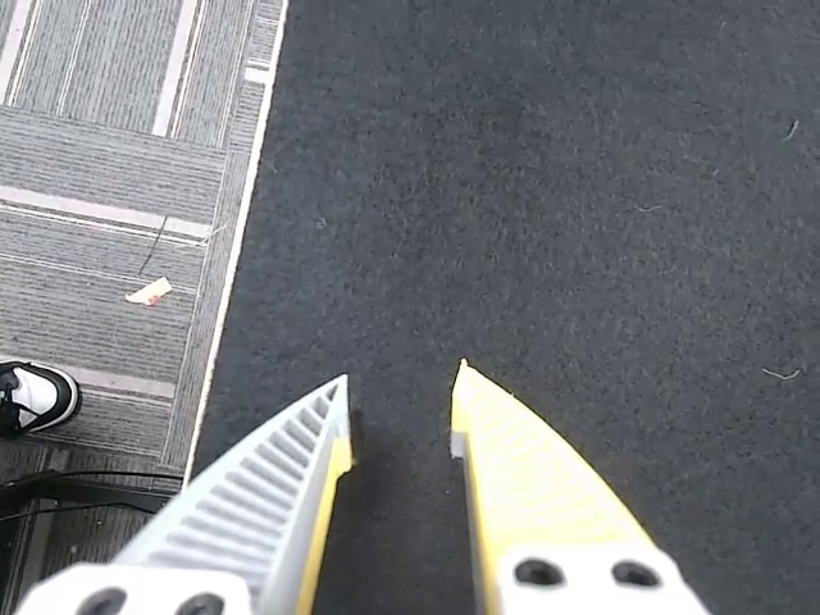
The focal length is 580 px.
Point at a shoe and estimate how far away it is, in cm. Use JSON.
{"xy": [32, 396], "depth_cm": 79.8}
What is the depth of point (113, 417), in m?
0.868
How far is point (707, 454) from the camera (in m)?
0.165
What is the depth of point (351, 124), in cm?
16.6
